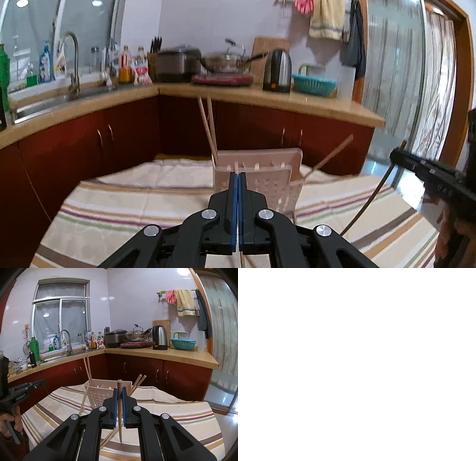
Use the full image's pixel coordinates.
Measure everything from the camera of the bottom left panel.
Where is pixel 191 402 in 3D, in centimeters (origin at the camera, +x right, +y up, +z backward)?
(38.0, -17.9, -34.1)

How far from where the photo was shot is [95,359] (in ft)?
3.397

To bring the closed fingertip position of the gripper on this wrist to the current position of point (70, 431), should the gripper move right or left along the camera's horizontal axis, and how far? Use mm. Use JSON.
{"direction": "left", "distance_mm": 36}

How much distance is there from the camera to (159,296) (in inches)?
33.36

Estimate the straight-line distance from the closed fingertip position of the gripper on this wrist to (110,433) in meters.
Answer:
0.247

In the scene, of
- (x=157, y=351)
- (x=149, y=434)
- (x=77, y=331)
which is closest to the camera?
(x=149, y=434)

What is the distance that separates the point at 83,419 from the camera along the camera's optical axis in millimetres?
68

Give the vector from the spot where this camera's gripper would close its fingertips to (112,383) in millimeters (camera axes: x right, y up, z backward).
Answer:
(-28, -26, -239)

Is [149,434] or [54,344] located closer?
[149,434]

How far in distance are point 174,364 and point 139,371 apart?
1.064 ft

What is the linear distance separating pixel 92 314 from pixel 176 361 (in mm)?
1595

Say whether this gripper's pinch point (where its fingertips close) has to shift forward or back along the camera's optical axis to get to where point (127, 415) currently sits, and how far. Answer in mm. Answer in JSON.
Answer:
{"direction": "back", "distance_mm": 58}

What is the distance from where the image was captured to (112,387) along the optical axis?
0.372 m

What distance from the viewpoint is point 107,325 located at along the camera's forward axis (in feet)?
5.591

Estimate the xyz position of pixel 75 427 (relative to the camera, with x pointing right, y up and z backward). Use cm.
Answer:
(-3.3, -4.5, -5.2)

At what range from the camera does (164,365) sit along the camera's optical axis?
0.601m

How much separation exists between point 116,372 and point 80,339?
940mm

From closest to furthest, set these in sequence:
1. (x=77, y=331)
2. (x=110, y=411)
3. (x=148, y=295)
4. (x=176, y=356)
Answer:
(x=110, y=411) → (x=176, y=356) → (x=148, y=295) → (x=77, y=331)

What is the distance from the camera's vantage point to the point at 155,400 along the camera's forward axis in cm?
43.9

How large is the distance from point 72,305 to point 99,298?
55.0cm

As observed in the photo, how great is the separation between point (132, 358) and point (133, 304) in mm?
1031

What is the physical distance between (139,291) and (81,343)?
1321 mm

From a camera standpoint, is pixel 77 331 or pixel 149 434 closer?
pixel 149 434

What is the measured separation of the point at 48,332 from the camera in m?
1.115

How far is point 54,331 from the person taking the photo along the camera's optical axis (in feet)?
3.851

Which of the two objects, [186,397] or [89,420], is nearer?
[89,420]

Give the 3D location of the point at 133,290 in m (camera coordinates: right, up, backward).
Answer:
(0.242, 1.288, -1.092)
